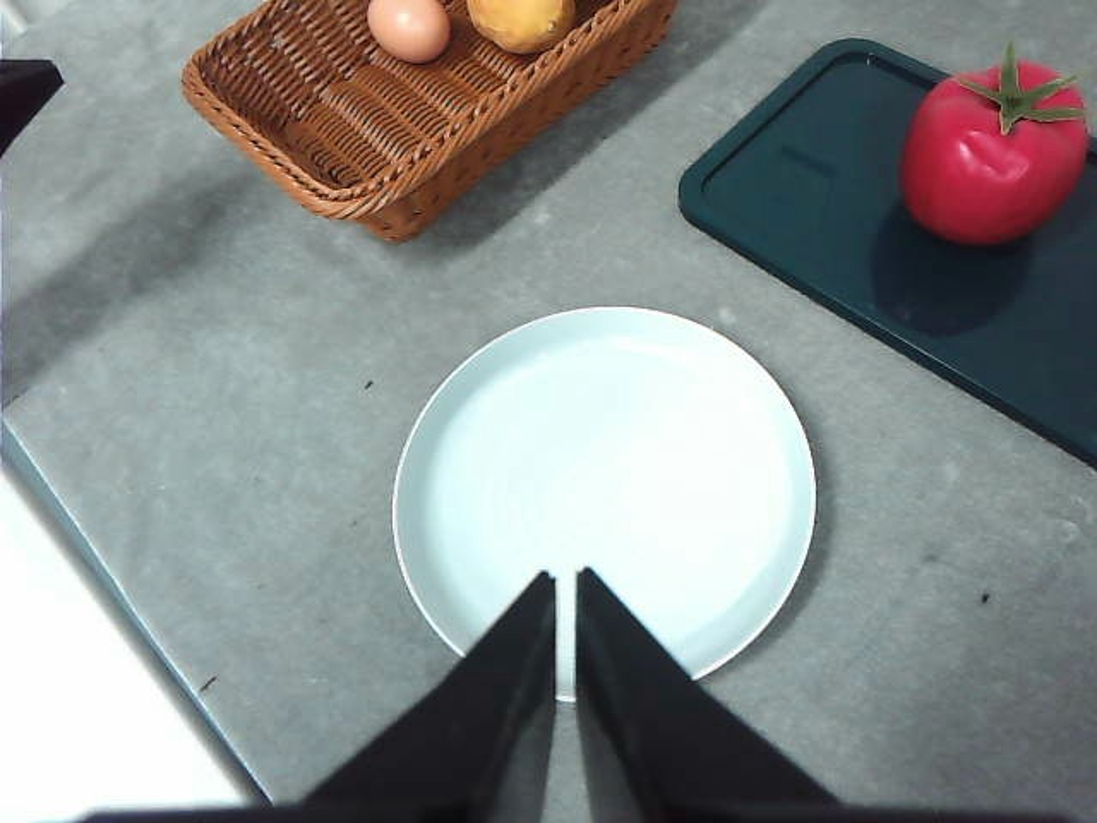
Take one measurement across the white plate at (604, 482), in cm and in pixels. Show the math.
True size ≈ 18.6 cm
Opposite edges: (394, 536), (813, 463)
Size in pixels = √((813 − 394)² + (536 − 463)²) = 425 px
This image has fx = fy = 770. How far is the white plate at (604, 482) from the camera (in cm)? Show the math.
Distance from the camera = focal length × true size ÷ size in pixels = 770 × 18.6 ÷ 425 = 33.7 cm
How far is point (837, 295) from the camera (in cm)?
37.8
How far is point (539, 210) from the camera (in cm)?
44.7
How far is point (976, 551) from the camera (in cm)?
31.9
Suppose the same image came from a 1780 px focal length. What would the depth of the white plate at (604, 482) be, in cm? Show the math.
Distance from the camera = focal length × true size ÷ size in pixels = 1780 × 18.6 ÷ 425 = 77.9 cm
